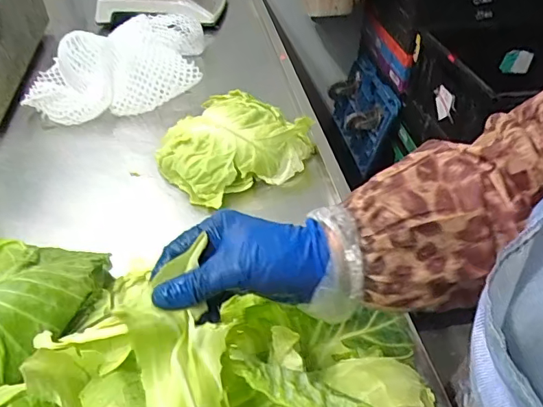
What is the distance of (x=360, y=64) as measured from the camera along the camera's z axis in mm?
1620

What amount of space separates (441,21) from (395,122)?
0.299 meters

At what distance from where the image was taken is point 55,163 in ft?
2.364

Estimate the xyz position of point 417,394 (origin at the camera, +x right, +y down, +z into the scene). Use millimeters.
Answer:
(115, 150, 383)

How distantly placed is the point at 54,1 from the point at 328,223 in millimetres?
1329

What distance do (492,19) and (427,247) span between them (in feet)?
3.998

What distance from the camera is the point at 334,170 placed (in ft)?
2.416

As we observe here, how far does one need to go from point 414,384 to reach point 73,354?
0.871 ft

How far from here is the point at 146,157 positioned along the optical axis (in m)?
0.715

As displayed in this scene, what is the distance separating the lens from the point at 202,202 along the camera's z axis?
628 millimetres

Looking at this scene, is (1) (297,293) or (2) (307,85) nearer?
(1) (297,293)

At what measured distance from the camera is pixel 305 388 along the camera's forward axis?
1.040 ft

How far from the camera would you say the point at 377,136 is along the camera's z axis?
146.7 cm

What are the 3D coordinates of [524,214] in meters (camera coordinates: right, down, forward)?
(0.167, 0.007, 0.320)

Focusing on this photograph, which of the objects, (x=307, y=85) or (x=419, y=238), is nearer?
(x=419, y=238)

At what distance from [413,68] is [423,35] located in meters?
0.115

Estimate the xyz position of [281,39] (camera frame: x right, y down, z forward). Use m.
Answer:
(0.032, -0.509, 1.503)

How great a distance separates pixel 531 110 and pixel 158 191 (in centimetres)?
48.5

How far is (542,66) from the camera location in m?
1.403

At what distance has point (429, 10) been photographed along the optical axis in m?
1.269

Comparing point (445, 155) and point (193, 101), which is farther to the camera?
point (193, 101)

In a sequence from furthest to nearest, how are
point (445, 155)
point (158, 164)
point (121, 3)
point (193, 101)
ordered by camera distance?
point (121, 3), point (193, 101), point (158, 164), point (445, 155)

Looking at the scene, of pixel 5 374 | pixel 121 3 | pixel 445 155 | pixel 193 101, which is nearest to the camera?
pixel 445 155
